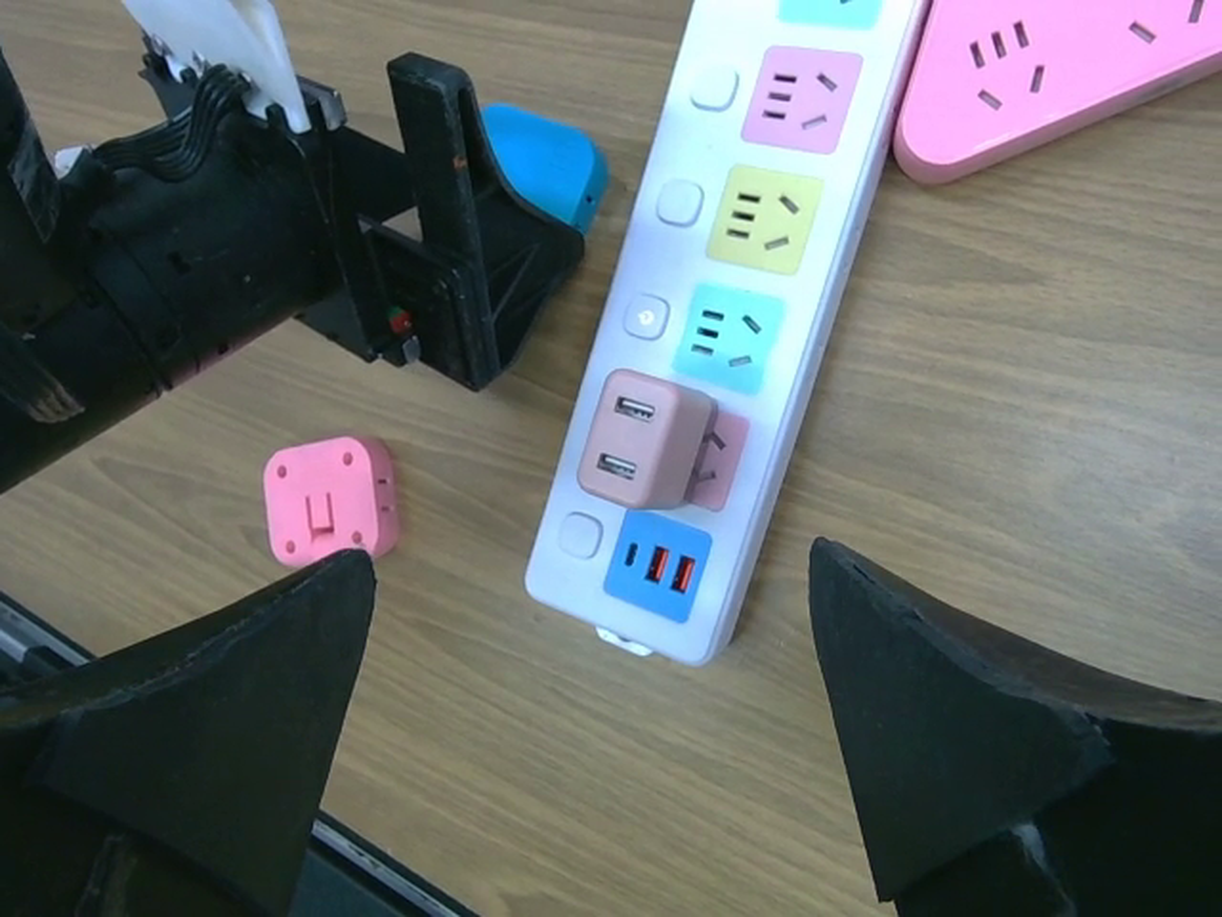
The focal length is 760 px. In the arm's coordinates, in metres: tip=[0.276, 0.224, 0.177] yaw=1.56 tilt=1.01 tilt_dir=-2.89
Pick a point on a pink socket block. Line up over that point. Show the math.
Pink socket block: pixel (329, 491)
Where the gripper would land: (733, 545)
Gap right in the image ~ -0.189 m
Gap up in the image ~ 0.023 m
Image right, in the arm's axes = (cos(yaw), sin(yaw)) = (cos(1.56), sin(1.56)) = (0.011, 1.000)
Image up, in the arm's axes = (-sin(yaw), cos(yaw)) = (-1.000, 0.011)
Move = gap right * image right + gap up * image up = -0.189 * (0.011, 1.000) + 0.023 * (-1.000, 0.011) = (-0.025, -0.189) m
Goal = tip + move = (0.276, 0.224) + (-0.025, -0.189) = (0.251, 0.035) m
Length of the move = sqrt((-0.025)**2 + (-0.189)**2) = 0.191 m
Lined up already (within 0.02 m)? 0.191 >= 0.02, so no
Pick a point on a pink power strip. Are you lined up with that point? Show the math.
Pink power strip: pixel (1012, 75)
Where the gripper would land: (733, 545)
Gap right in the image ~ 0.092 m
Gap up in the image ~ 0.143 m
Image right, in the arm's axes = (cos(yaw), sin(yaw)) = (cos(1.56), sin(1.56)) = (0.011, 1.000)
Image up, in the arm's axes = (-sin(yaw), cos(yaw)) = (-1.000, 0.011)
Move = gap right * image right + gap up * image up = 0.092 * (0.011, 1.000) + 0.143 * (-1.000, 0.011) = (-0.142, 0.094) m
Goal = tip + move = (0.276, 0.224) + (-0.142, 0.094) = (0.134, 0.318) m
Length of the move = sqrt((-0.142)**2 + 0.094**2) = 0.170 m
Lined up (within 0.02 m)? 0.170 >= 0.02, so no
